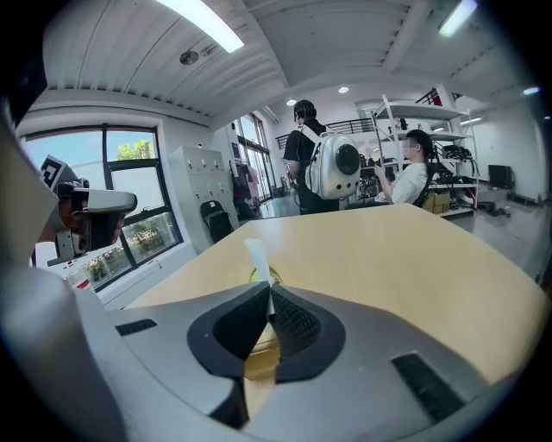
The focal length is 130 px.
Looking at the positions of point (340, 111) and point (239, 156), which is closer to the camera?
point (239, 156)

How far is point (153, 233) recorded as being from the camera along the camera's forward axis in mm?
1659

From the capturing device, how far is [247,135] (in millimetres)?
4116

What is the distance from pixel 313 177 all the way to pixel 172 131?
97.84 inches

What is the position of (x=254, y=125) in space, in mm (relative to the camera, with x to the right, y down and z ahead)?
(-817, -3948, 4638)

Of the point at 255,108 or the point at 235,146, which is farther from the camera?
the point at 235,146

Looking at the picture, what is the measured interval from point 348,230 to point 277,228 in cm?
32.3

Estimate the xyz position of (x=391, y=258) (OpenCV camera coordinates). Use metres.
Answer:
(0.268, 0.086, 0.236)

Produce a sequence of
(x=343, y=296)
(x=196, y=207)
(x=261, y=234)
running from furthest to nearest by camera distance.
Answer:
1. (x=196, y=207)
2. (x=261, y=234)
3. (x=343, y=296)

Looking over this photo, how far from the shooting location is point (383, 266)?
0.734 ft

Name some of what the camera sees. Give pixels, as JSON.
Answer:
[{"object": "box", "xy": [257, 361]}, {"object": "tissue", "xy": [257, 257]}]

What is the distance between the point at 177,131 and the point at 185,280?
8.681 ft

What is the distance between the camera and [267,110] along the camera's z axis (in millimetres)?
4818

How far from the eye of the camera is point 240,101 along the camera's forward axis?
1.973 metres

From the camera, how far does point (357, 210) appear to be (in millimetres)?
629

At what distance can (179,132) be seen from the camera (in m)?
1.753

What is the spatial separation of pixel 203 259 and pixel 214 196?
5.803 feet

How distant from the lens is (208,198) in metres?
1.864
